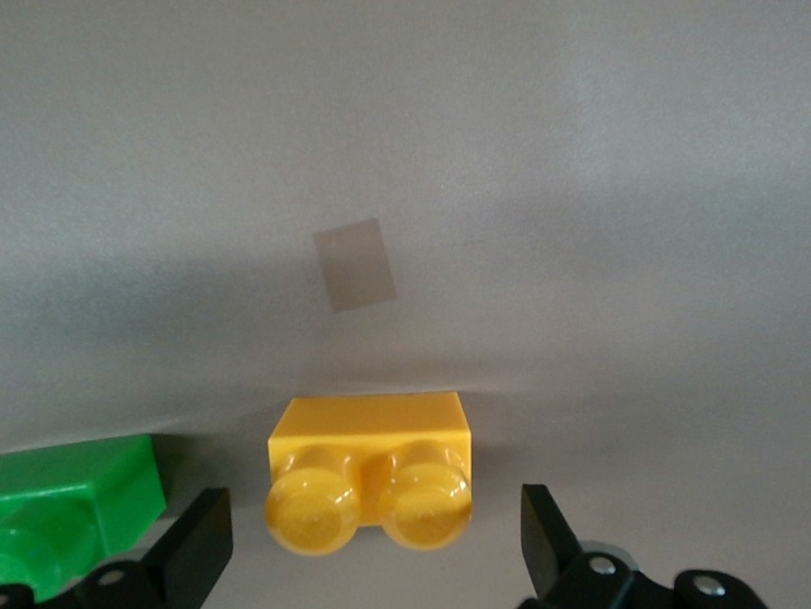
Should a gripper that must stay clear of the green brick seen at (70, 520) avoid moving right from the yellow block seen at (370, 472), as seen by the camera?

no

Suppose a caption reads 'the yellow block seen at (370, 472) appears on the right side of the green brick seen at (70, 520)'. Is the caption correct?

yes

